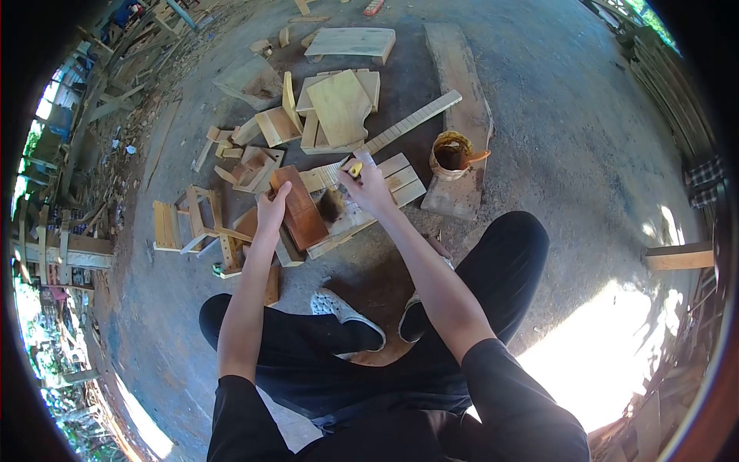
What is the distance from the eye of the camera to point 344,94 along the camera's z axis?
2.427 feet

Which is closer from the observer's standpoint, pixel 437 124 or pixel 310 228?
pixel 310 228

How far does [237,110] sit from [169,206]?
58.3cm

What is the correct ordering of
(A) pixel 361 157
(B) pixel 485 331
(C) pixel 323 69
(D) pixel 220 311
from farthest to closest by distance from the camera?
(C) pixel 323 69 > (A) pixel 361 157 > (D) pixel 220 311 > (B) pixel 485 331

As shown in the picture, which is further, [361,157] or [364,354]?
[364,354]

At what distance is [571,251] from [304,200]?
95.6 cm

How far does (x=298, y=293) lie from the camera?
80.8 cm

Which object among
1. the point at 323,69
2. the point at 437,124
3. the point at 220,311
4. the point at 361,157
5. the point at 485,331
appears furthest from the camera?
the point at 323,69

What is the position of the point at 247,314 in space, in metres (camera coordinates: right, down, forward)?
(-0.222, 0.138, 0.373)

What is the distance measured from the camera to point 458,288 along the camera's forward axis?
0.361 m

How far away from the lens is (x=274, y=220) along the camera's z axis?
1.510 feet

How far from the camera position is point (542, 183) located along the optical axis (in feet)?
2.317

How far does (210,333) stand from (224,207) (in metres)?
0.646

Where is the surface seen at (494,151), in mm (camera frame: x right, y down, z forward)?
(458, -323, 747)

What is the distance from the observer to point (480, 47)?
0.755 meters

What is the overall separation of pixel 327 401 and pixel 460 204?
63.9cm

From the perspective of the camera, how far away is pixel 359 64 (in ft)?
2.736

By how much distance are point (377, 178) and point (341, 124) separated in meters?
0.396

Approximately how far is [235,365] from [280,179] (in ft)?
1.329

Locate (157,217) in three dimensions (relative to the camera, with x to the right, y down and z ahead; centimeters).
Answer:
(-81.6, -8.2, 63.0)

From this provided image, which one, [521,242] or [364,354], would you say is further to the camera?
[364,354]

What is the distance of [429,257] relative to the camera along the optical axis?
0.393 m

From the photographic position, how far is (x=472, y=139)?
2.237 feet
